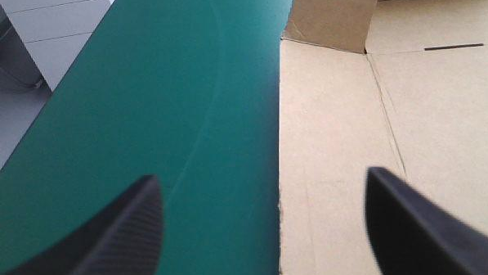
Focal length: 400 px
Input: The gripper needs to line up with the box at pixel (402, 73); what side-to-side move does that take in inches? No need to be exact. Tell me briefly.
Output: Just about 6 inches to the right.
Input: Quick check: fingertips to the box, along the approach axis, how far in inches? No need to be exact. Tell me briefly.
Output: 12 inches ahead.
